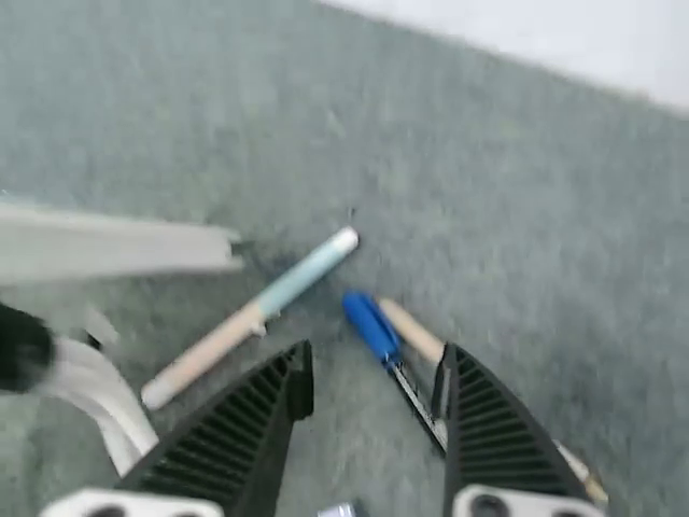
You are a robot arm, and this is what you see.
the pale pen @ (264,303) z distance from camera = 26.8 cm
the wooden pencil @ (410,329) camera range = 26.1 cm
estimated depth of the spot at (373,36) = 37.3 cm
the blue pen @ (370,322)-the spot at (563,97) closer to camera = the blue pen @ (370,322)
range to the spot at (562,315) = 26.9 cm
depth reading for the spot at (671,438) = 24.0 cm
